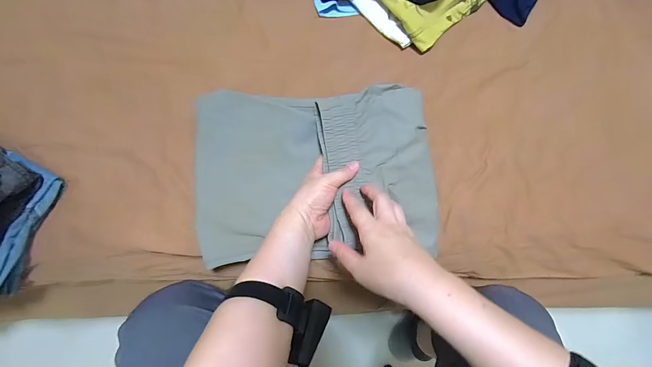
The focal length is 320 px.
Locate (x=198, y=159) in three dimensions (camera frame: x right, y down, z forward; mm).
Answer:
(-185, -35, 463)

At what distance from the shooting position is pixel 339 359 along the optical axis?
0.89 m

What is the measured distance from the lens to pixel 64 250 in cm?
47.6

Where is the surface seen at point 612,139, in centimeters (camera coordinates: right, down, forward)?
(46.0, -7.1, 51.4)

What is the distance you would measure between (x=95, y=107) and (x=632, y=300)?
1.74 m

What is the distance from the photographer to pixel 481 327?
28.1cm

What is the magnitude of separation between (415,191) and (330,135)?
0.15 metres

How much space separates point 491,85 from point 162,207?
0.55m

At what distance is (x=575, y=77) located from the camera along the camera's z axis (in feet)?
1.72

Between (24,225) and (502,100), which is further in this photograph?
(502,100)

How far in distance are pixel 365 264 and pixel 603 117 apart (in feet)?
1.56

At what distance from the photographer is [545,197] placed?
50.9cm

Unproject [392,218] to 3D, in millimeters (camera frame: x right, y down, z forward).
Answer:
(81, 42, 387)

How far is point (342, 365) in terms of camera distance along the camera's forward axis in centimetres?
88.3

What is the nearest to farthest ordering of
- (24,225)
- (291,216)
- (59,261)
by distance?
1. (291,216)
2. (24,225)
3. (59,261)

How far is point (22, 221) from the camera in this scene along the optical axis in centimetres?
43.8

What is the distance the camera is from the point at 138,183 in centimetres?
45.5

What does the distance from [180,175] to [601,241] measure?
0.67 m

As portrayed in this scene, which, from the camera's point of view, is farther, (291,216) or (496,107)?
(496,107)

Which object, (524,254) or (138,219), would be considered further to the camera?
(524,254)

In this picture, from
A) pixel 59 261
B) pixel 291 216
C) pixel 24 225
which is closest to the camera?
pixel 291 216

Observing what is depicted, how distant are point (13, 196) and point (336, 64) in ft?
1.59

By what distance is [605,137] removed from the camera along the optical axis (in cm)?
51.5
